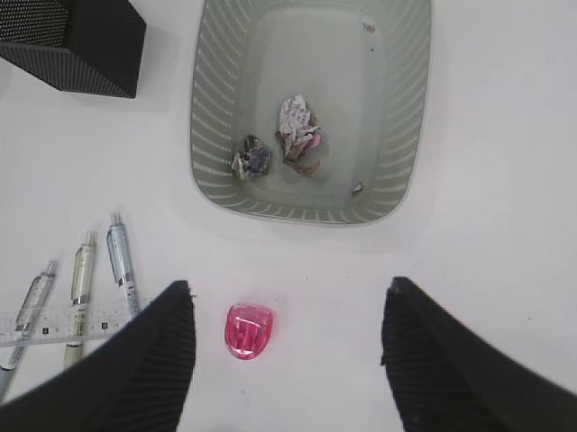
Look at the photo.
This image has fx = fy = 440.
* **nearer to lens (pixel (275, 86) / pixel (429, 28)):** Pixel (429, 28).
* **depth reading for pixel (173, 223):** 15.2 inches.
* **pixel (46, 22) observed depth:** 14.6 inches.
* **the pink sharpener at (248, 330) distance to camera:** 14.1 inches.
* **distance between the pink sharpener at (248, 330) and pixel (46, 22):** 12.0 inches.
* **pixel (464, 259) depth estimate:** 14.5 inches.
* **sensor-to-pixel (261, 47) distance:** 15.4 inches.
